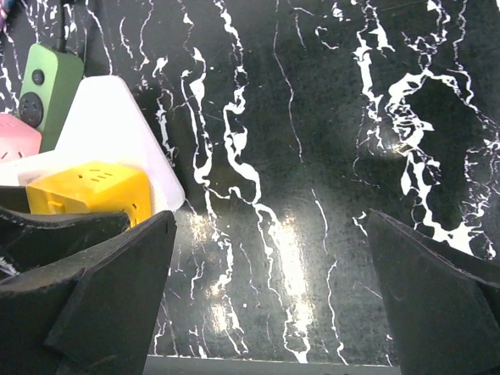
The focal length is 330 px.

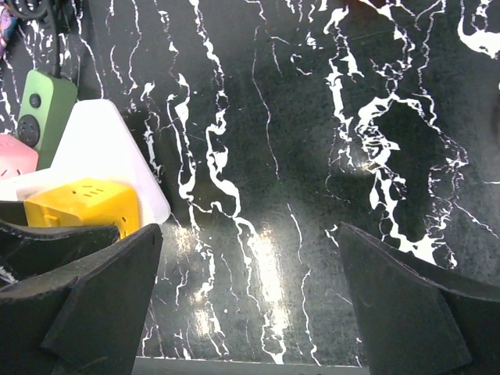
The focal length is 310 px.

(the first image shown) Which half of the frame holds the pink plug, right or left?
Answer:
Left.
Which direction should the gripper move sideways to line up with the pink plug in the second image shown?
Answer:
Left.
